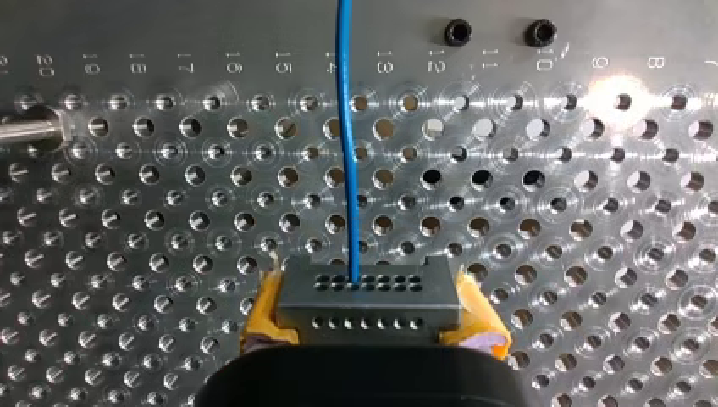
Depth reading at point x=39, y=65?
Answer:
0.211 metres
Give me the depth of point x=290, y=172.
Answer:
0.219 metres
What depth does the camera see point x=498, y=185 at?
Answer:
0.207 metres
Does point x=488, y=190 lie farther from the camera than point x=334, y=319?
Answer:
Yes
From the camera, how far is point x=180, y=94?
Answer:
0.209 metres
